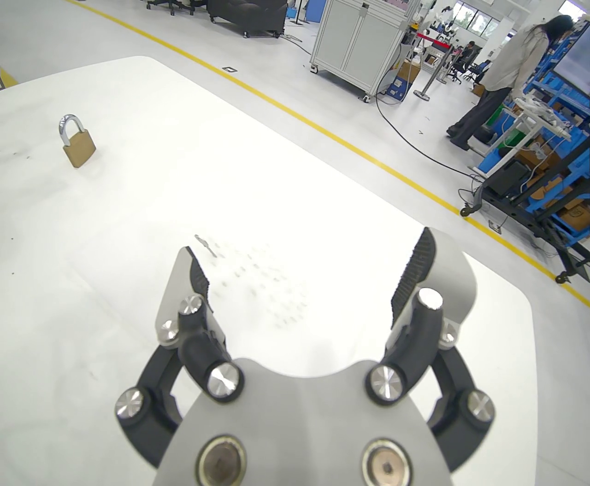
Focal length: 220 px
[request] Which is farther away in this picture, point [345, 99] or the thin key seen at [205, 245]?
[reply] point [345, 99]
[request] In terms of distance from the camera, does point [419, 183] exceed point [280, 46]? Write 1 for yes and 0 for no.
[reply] 0
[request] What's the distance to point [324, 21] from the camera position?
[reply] 8.1 ft
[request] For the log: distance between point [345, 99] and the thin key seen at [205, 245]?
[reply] 9.5 ft
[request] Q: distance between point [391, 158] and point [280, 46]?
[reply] 9.0 ft
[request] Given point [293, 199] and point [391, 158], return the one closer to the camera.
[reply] point [293, 199]
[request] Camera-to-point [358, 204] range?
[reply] 1.3 ft
